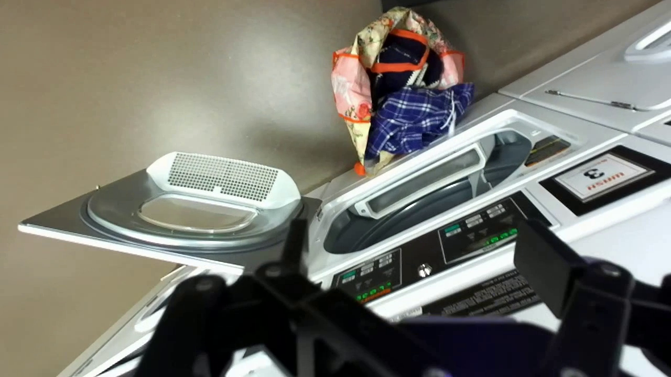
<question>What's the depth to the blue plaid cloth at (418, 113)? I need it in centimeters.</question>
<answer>Approximately 113.2 cm.</answer>
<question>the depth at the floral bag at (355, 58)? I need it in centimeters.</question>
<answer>Approximately 114.5 cm.</answer>
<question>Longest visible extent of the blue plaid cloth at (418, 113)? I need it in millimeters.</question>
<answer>Approximately 304 mm.</answer>
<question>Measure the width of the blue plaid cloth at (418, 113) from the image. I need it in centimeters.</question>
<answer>Approximately 17.8 cm.</answer>
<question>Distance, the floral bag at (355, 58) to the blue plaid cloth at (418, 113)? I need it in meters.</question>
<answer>Approximately 0.249 m.</answer>
